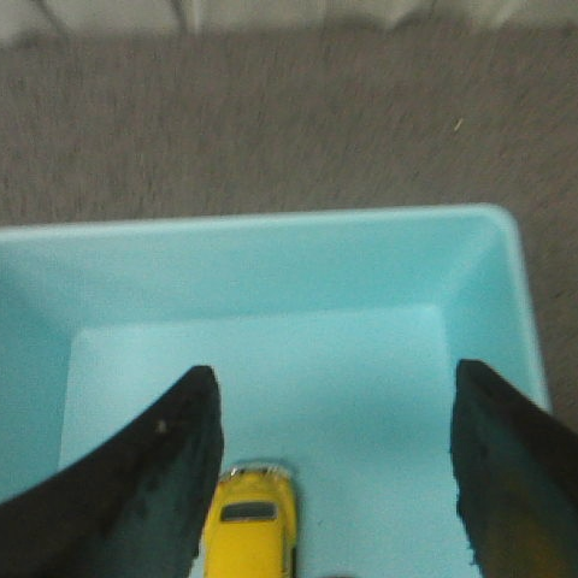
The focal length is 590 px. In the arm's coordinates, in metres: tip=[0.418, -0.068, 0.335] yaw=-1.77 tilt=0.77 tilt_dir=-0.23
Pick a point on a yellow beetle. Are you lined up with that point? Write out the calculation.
Yellow beetle: pixel (252, 535)
Where the gripper would land if lowered vertically: (307, 492)
Offset right in the picture ≈ -0.025 m
Offset up in the picture ≈ -0.020 m
Picture right, in the arm's axes = (cos(yaw), sin(yaw)) = (cos(-1.77), sin(-1.77)) = (-0.198, -0.980)
Picture up, in the arm's axes = (-sin(yaw), cos(yaw)) = (0.980, -0.198)
Move = offset right * picture right + offset up * picture up = -0.025 * (-0.198, -0.980) + (-0.020) * (0.980, -0.198) = (-0.015, 0.028) m
New position = tip + move = (0.418, -0.068) + (-0.015, 0.028) = (0.403, -0.040) m
Length of the move = sqrt((-0.015)^2 + 0.028^2) = 0.032 m
Lined up (within 0.02 m)? 0.032 >= 0.02, so no
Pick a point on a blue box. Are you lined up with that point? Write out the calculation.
Blue box: pixel (334, 319)
Where the gripper would land if lowered vertically: (307, 492)
Offset right in the picture ≈ 0.012 m
Offset up in the picture ≈ 0.093 m
Picture right, in the arm's axes = (cos(yaw), sin(yaw)) = (cos(-1.77), sin(-1.77)) = (-0.198, -0.980)
Picture up, in the arm's axes = (-sin(yaw), cos(yaw)) = (0.980, -0.198)
Move = offset right * picture right + offset up * picture up = 0.012 * (-0.198, -0.980) + 0.093 * (0.980, -0.198) = (0.089, -0.030) m
New position = tip + move = (0.418, -0.068) + (0.089, -0.030) = (0.507, -0.098) m
Length of the move = sqrt(0.089^2 + (-0.030)^2) = 0.094 m
Lined up (within 0.02 m)? 0.094 >= 0.02, so no
